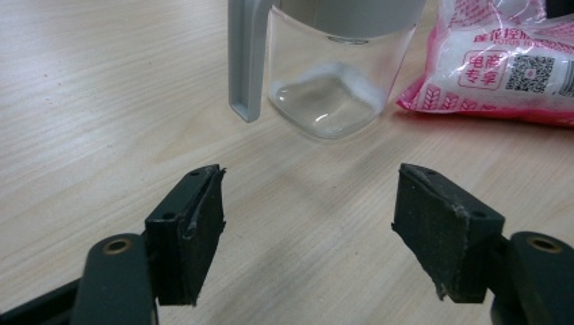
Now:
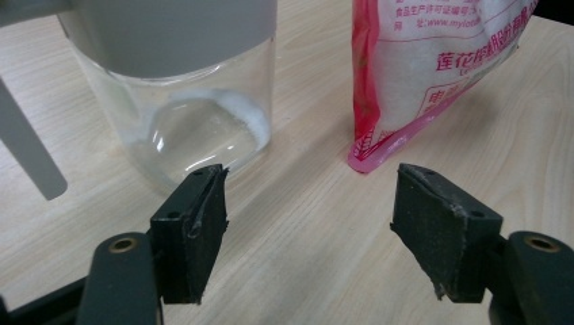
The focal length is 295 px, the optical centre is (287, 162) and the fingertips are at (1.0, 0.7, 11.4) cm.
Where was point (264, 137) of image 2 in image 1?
[380, 105]
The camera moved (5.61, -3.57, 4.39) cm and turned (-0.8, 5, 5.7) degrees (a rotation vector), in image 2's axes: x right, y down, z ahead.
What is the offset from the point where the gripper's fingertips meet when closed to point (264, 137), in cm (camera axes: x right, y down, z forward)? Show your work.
Match in image 1: (380, 105)
Lens distortion: small
With the camera's turn undone = (380, 105) rotated by (0.8, -5, -5.7) degrees = (347, 95)
Disparity in x = 347 - 264 = 83 px
Pixels from centre = 347 - 287 = 60 px
Depth = (focal length × move right - pixels from centre × move ahead) / disparity = (295 × 5.61 - 60 × 4.39) / 83 = (1654.95 - 263.4) / 83 = 1391.55 / 83 = 16.8 cm
Right of the camera = (x - centre x) × depth / focal length = (264 - 287) × 16.8 / 295 = -1.3 cm
Down from the camera = (y - centre y) × depth / focal length = (137 - 162) × 16.8 / 295 = -1.4 cm
From the fingertips = (right, down, depth) - fingertips = (-1.3, -1.4, 16.8) - (1.0, 0.7, 11.4) = (-2.3, -2.1, 5.4) cm
Between the fingers? no
